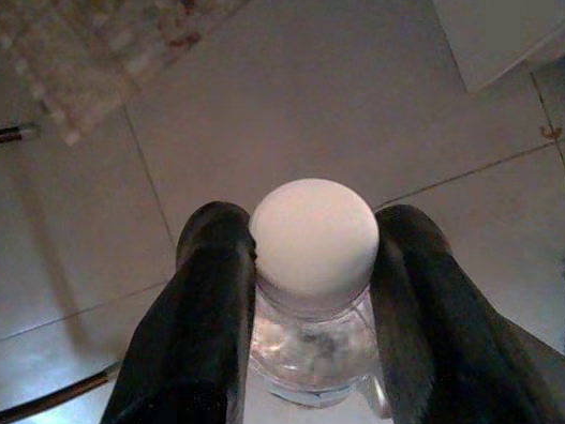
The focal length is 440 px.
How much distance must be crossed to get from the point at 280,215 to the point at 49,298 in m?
0.755

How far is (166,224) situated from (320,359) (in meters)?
0.603

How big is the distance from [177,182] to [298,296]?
62.1 centimetres

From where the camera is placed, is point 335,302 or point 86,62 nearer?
point 335,302

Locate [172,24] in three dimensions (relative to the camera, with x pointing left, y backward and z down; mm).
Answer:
(172, -669, -293)

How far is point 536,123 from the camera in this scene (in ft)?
1.952

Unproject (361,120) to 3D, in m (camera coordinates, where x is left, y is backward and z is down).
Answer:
(-0.114, -0.627, -0.133)

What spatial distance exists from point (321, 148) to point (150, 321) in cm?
58.7

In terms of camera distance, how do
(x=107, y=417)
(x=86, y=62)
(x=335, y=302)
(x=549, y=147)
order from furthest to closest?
(x=86, y=62)
(x=549, y=147)
(x=335, y=302)
(x=107, y=417)

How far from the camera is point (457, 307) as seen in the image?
64 mm

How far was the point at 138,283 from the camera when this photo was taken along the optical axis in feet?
2.273

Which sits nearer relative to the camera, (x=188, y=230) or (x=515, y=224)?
(x=188, y=230)

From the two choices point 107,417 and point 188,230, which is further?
point 188,230

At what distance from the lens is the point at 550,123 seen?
1.943 ft

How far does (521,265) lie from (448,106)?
24.4 cm

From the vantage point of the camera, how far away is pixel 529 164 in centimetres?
59.8

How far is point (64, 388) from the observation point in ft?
2.194

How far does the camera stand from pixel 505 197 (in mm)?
605

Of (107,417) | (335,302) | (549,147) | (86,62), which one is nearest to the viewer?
(107,417)

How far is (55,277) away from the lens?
2.356ft

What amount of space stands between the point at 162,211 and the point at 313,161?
0.817 ft

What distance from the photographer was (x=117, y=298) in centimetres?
70.0

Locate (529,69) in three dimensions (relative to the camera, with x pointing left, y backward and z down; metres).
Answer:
(-0.338, -0.590, -0.196)
